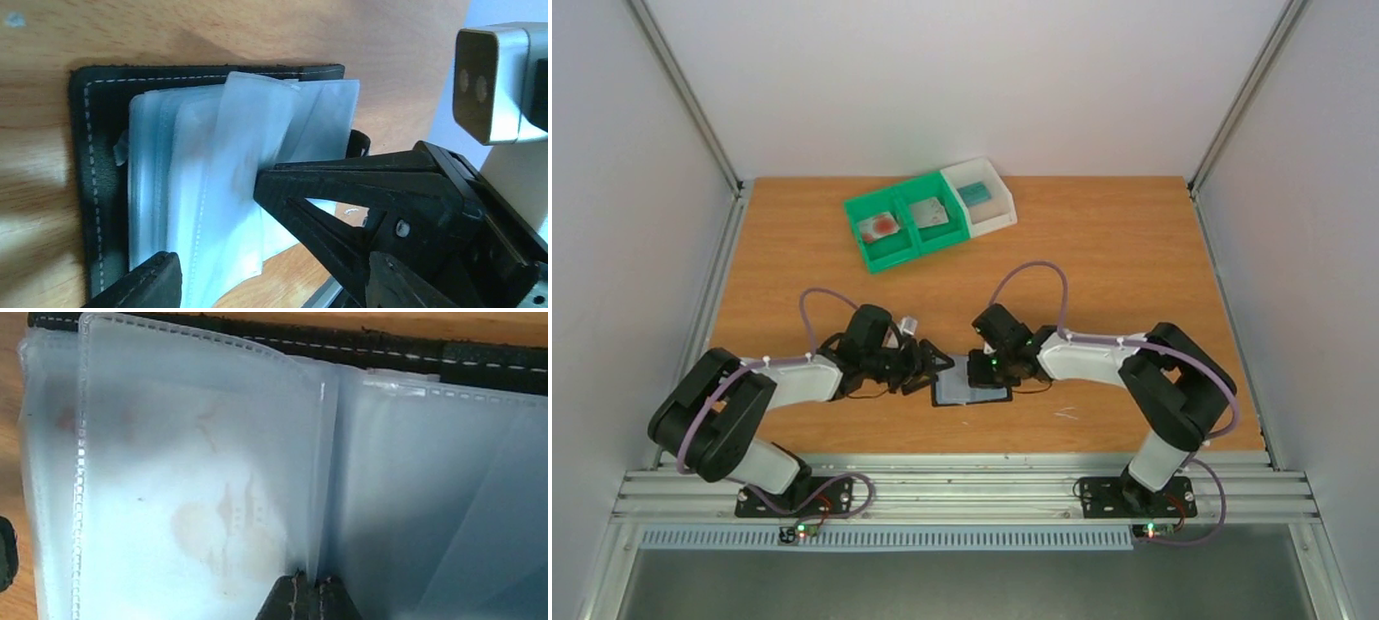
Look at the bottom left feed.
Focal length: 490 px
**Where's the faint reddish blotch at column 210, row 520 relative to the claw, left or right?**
In this image, the faint reddish blotch at column 210, row 520 sits on the gripper's left.

